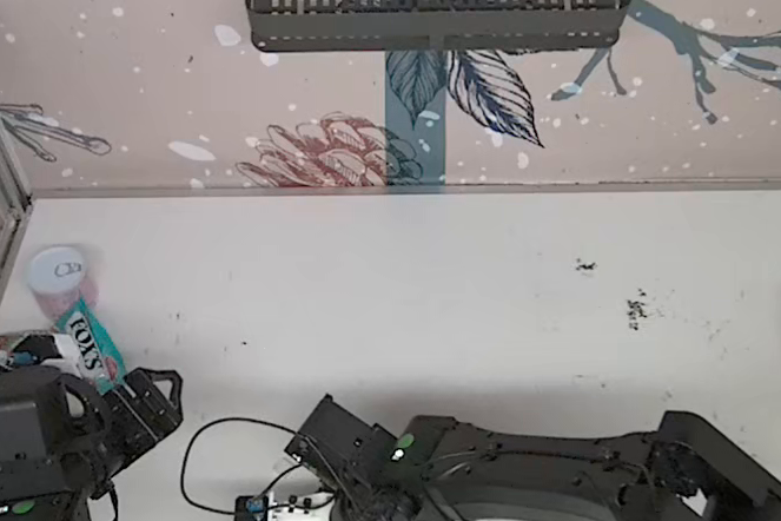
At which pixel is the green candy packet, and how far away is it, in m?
(108, 350), 1.036 m
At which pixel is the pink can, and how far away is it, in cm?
(60, 278), 107.5 cm
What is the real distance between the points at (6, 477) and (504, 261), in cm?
69.9
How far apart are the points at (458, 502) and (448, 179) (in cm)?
69.1
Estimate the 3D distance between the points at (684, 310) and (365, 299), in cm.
41.1
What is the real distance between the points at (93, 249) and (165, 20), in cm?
32.2
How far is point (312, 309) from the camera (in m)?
1.103
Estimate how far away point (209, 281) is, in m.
1.135
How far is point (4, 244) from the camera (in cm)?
124.7
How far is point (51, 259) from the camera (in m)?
1.084
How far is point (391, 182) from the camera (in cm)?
126.9
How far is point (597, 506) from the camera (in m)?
0.542
